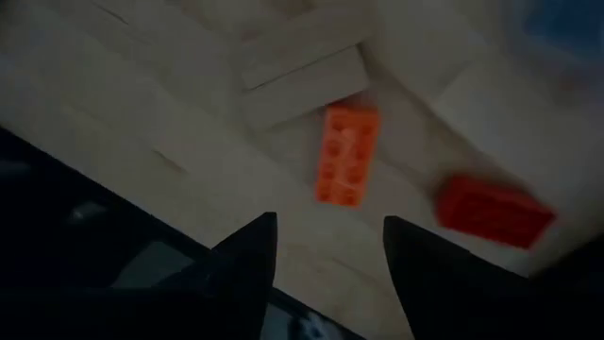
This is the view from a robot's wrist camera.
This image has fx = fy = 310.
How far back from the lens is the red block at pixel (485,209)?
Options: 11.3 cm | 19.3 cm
19.3 cm
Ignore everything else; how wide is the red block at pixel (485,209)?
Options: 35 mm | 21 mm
35 mm
